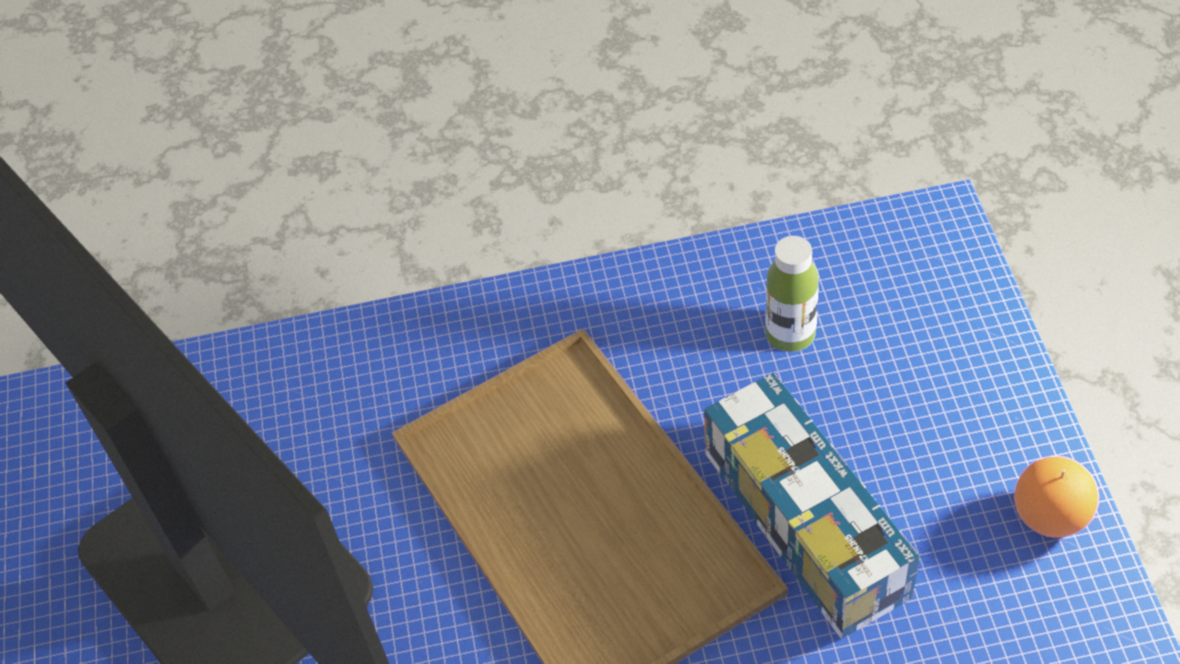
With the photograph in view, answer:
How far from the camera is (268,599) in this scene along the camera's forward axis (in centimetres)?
121.0

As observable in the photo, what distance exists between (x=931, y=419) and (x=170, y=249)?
1395 millimetres

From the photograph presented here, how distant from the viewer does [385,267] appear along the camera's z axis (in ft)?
7.871

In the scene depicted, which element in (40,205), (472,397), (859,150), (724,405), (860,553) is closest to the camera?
(40,205)

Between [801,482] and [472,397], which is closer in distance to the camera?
[801,482]

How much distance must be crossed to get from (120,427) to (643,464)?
1.492 feet

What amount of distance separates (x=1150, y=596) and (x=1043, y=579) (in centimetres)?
8.1

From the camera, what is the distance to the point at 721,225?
239.8 centimetres

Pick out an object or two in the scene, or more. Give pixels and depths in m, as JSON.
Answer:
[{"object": "box", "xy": [810, 504], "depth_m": 1.290}, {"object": "tray", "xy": [587, 514], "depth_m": 1.378}]

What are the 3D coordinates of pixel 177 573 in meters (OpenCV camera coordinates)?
(-0.339, 0.198, 1.367)

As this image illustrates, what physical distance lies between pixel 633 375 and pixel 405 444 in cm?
20.8

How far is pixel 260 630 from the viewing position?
4.364 feet

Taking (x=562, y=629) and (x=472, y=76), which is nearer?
(x=562, y=629)

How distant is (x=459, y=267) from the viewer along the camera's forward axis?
238.9 centimetres

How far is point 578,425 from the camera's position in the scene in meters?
1.430

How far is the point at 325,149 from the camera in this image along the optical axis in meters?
2.545

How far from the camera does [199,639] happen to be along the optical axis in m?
1.329

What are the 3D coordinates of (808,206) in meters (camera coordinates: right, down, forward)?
(0.315, -0.182, 2.407)
